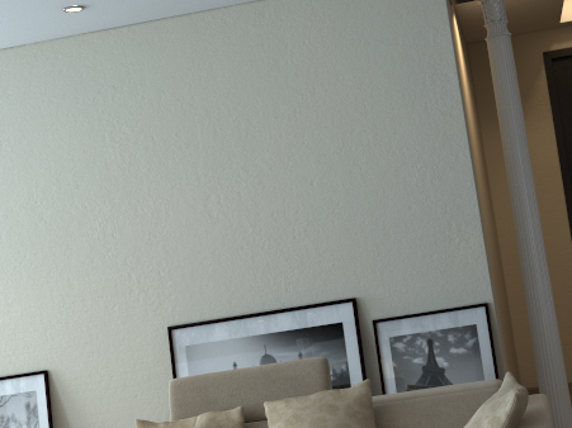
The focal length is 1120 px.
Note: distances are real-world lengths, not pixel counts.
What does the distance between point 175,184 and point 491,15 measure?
87.6 inches

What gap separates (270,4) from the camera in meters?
6.88

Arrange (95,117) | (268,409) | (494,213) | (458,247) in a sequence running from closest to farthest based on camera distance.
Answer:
(268,409) → (458,247) → (95,117) → (494,213)

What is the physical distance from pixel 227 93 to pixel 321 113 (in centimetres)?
59

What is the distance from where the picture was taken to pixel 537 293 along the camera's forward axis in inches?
273

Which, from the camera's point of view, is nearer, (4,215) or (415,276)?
(415,276)

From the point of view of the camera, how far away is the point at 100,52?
7099mm

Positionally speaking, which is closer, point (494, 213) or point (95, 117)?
point (95, 117)

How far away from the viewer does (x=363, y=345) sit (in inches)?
266

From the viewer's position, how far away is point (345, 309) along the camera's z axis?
22.1 ft

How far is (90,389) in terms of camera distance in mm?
7104

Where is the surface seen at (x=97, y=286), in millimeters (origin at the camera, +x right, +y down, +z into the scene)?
(-1162, 456, 7098)

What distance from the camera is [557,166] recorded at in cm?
936

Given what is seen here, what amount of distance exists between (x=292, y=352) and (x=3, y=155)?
7.20ft

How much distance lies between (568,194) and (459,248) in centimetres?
304

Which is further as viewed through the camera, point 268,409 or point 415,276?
point 415,276

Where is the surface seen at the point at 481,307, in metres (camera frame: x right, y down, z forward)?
(1.16, 0.55, 6.58)

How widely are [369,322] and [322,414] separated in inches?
68.7

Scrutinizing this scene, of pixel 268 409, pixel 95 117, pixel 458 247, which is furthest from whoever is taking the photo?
pixel 95 117

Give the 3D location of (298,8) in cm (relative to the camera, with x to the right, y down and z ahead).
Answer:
(8, -123, 684)

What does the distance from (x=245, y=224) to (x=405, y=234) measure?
0.98 meters

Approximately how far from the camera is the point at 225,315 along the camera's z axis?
693 centimetres

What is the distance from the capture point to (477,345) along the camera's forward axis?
6546 mm
